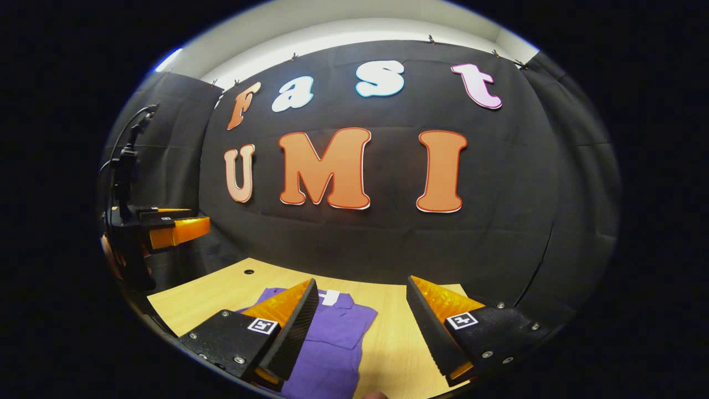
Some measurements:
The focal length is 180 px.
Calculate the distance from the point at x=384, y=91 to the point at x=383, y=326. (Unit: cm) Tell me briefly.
It comes to 88.0 centimeters.
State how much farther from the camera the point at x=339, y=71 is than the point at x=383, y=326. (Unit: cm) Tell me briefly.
It's 11.6 centimeters deeper.
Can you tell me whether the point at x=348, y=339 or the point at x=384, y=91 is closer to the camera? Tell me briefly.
Looks like the point at x=348, y=339.
